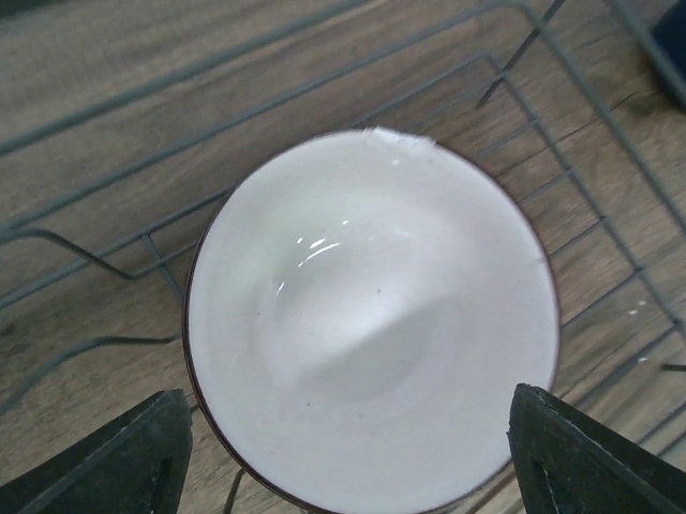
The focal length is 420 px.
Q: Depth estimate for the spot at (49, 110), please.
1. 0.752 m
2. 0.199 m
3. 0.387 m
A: 2.
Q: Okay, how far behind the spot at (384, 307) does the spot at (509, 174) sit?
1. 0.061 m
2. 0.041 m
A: 1.
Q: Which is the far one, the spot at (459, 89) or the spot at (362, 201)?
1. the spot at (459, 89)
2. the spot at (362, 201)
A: 1.
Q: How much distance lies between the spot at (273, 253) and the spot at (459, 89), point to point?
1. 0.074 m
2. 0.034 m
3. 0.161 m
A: 3.
